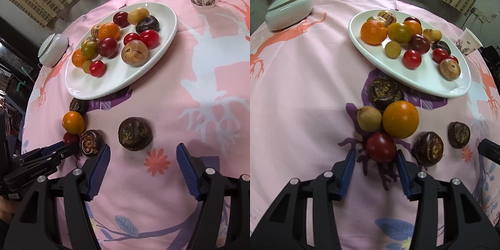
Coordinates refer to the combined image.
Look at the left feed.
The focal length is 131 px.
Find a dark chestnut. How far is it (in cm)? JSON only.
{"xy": [135, 133], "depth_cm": 15.0}
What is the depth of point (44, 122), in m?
0.298
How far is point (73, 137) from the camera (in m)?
0.204
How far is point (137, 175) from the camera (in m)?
0.154
